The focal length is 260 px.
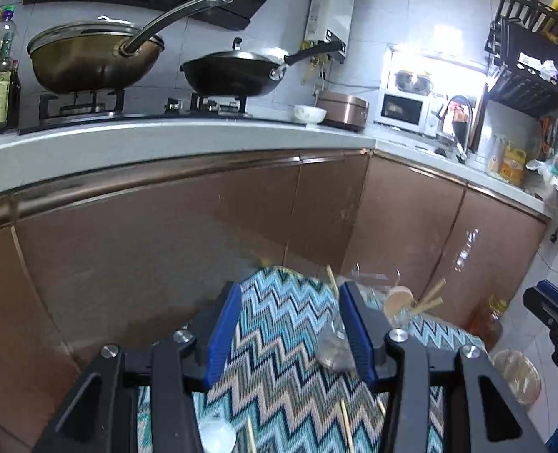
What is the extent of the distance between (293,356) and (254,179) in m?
0.326

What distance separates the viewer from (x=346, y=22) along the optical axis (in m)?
1.188

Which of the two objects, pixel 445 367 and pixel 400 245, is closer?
pixel 445 367

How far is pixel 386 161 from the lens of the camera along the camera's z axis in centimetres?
101.4

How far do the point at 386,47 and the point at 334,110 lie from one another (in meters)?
0.644

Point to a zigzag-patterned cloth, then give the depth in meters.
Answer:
[286,360], 0.389 meters

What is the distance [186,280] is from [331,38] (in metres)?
1.449

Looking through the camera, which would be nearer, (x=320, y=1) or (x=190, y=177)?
(x=190, y=177)

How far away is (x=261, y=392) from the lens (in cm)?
32.6

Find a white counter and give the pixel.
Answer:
[169, 140]

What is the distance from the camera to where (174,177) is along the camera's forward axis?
32.6 centimetres

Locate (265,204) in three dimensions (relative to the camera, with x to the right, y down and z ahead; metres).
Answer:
(-0.029, -0.046, 0.529)

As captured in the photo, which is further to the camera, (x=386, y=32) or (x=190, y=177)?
(x=386, y=32)

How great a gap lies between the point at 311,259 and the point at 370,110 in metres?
1.153

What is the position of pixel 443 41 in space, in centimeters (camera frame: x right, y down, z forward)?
(102.1, -116.7, 103.9)

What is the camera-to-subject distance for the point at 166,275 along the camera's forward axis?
1.214ft

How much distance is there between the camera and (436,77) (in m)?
1.185

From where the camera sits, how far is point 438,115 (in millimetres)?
1014

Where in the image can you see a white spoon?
(219,444)

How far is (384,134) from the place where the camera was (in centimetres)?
146.4
